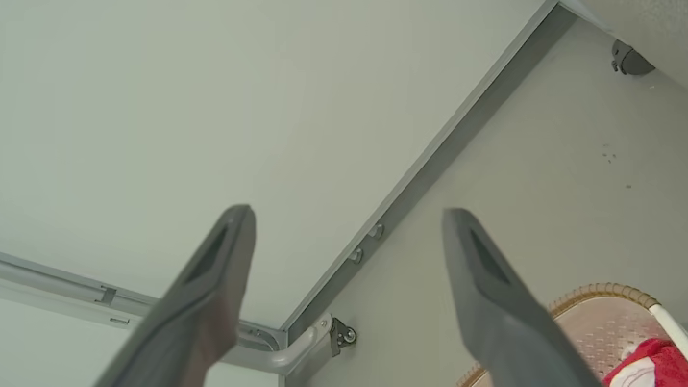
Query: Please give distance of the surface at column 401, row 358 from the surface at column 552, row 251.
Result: It comes to 35 centimetres.
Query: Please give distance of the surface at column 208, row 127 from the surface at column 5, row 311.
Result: It comes to 50 centimetres.
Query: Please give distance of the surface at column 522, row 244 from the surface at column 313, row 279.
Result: It comes to 51 centimetres.
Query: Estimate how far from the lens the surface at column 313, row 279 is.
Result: 108 centimetres or so.
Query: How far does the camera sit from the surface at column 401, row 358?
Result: The surface at column 401, row 358 sits about 86 centimetres away.
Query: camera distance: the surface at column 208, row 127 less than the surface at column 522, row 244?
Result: nope
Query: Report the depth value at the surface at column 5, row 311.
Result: It's 84 centimetres away.
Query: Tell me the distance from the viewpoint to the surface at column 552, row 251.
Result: I'd estimate 66 centimetres.
